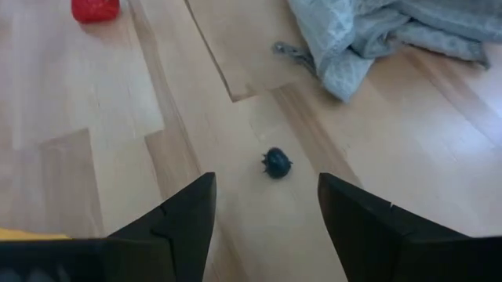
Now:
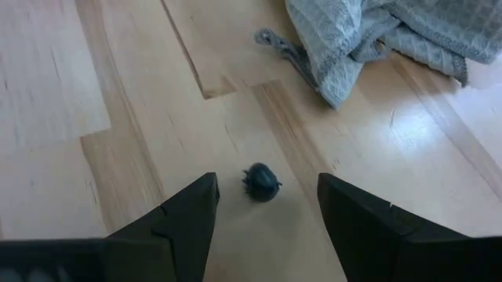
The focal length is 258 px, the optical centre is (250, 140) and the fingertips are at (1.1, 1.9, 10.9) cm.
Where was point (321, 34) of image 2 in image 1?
[319, 40]
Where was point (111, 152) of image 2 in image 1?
[166, 147]
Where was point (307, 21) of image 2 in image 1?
[309, 31]
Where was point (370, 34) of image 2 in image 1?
[372, 32]
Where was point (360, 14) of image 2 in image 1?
[351, 18]
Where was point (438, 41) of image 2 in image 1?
[449, 29]
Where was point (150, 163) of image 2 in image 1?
[193, 154]
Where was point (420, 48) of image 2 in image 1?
[432, 39]
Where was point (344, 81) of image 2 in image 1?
[351, 77]
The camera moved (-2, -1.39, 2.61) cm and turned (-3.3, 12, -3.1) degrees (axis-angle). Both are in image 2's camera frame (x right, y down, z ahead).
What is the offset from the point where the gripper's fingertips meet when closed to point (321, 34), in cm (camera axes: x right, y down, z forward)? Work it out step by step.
In image 1: (319, 40)
Lens distortion: small
Corrected for the turn = (319, 40) rotated by (3.3, -12, 3.1) degrees = (270, 29)
Disparity in x = 270 - 321 = -51 px
Pixels from centre = 270 - 250 = 20 px
Depth = (focal length × move right - pixels from centre × move ahead) / disparity = (258 × (-2) - 20 × 2.61) / (-51) = (-516 - 52.2) / (-51) = -568.2 / (-51) = 11.1 cm
Right of the camera = (x - centre x) × depth / focal length = (321 - 250) × 11.1 / 258 = 3.1 cm
Down from the camera = (y - centre y) × depth / focal length = (34 - 140) × 11.1 / 258 = -4.6 cm
Offset = (right, down, depth) - fingertips = (3.1, -4.6, 11.1) - (1.1, 1.9, 10.9) = (2.0, -6.5, 0.2) cm
Would the fingertips close on that exact spot? no
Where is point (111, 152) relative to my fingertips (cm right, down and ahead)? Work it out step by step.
In image 1: (166, 147)
Lens distortion: small
Corrected for the turn = (166, 147) rotated by (3.3, -12, 3.1) degrees = (101, 125)
Disparity in y = 125 - 152 = -27 px
Pixels from centre = 125 - 140 = -15 px
Depth = (focal length × move down - pixels from centre × move ahead) / disparity = (258 × (-1.39) - (-15) × 2.61) / (-27) = (-358.62 - (-39.15)) / (-27) = -319.47 / (-27) = 11.8 cm
Right of the camera = (x - centre x) × depth / focal length = (111 - 250) × 11.8 / 258 = -6.4 cm
Down from the camera = (y - centre y) × depth / focal length = (152 - 140) × 11.8 / 258 = 0.5 cm
Offset = (right, down, depth) - fingertips = (-6.4, 0.5, 11.8) - (1.1, 1.9, 10.9) = (-7.5, -1.4, 0.9) cm
Would the fingertips close on that exact spot? no
